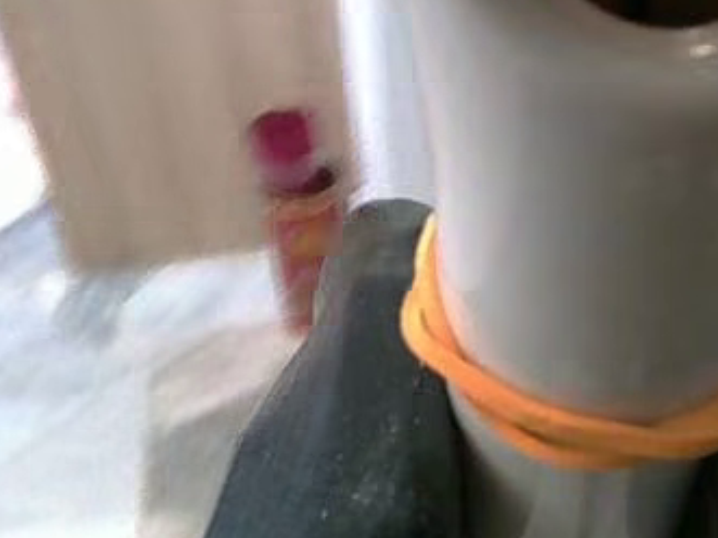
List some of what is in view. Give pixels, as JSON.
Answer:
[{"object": "orange rubber band", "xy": [578, 417]}]

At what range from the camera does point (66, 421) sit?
115.9 cm

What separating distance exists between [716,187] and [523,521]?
30mm

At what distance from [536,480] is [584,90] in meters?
0.028

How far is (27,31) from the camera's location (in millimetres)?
1166

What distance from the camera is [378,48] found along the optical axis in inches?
32.71

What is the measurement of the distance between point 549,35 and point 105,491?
3.552 feet

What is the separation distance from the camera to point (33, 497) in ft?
3.523

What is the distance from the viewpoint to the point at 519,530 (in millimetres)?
71

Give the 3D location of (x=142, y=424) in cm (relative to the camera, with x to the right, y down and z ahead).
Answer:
(-25.5, 18.2, 114.0)

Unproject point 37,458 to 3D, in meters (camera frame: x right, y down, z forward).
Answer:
(-0.365, 0.215, 1.118)

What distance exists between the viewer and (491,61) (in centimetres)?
6.1

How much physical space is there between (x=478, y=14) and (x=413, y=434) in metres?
0.030

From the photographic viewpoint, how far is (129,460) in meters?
1.097

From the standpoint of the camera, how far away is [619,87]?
0.058 meters
